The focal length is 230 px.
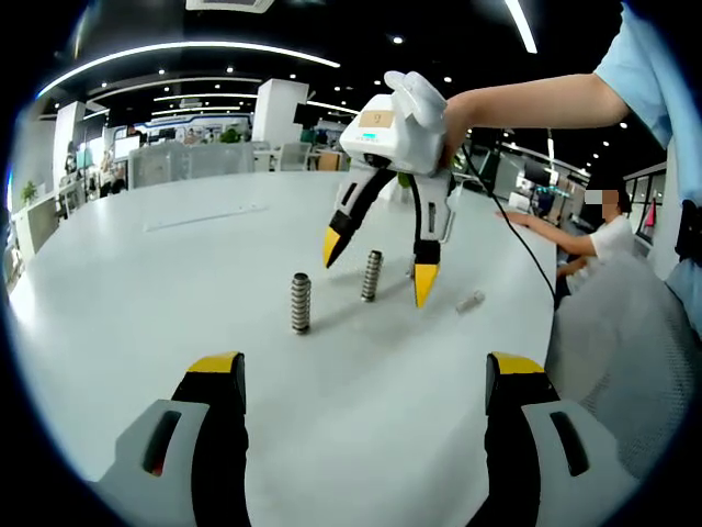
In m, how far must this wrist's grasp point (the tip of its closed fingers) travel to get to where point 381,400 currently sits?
0.055

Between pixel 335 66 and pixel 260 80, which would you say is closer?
pixel 335 66

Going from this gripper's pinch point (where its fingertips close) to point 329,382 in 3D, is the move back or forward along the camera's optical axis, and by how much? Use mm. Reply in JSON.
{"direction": "forward", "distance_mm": 38}

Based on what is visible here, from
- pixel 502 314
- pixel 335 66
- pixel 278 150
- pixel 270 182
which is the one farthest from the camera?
pixel 335 66

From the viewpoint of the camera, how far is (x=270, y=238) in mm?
357

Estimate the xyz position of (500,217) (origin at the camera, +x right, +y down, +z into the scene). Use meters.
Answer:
(0.631, -0.173, 0.901)

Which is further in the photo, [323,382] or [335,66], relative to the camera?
[335,66]

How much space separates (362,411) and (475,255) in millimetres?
389

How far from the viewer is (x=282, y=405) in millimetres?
128

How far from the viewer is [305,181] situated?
86.0 centimetres

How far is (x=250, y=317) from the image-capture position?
0.647 feet

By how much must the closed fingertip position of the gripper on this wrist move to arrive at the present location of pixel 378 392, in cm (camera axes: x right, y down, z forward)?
(1.0, 4.2, 3.5)

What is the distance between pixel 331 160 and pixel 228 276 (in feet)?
14.854

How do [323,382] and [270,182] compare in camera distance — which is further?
[270,182]

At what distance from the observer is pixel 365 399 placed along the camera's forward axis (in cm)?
14.4

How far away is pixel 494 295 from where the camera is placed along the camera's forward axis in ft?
0.972

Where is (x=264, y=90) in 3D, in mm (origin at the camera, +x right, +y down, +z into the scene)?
(-2226, -3854, 4054)

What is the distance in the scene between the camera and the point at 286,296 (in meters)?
0.237

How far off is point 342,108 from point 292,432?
22.045 feet

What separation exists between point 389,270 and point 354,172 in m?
0.150

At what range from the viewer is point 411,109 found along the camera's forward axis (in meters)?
0.130

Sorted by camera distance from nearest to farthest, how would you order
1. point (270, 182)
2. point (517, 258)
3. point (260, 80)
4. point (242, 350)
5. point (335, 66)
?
point (242, 350) < point (517, 258) < point (270, 182) < point (335, 66) < point (260, 80)

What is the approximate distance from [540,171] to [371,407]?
18.094 feet

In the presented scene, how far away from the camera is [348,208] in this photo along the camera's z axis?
0.763ft

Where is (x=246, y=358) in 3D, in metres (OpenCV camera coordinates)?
(-0.091, 0.081, 0.156)

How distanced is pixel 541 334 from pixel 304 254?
349 millimetres

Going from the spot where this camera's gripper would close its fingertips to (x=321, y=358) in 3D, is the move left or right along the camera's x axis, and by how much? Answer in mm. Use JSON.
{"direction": "left", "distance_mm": 35}
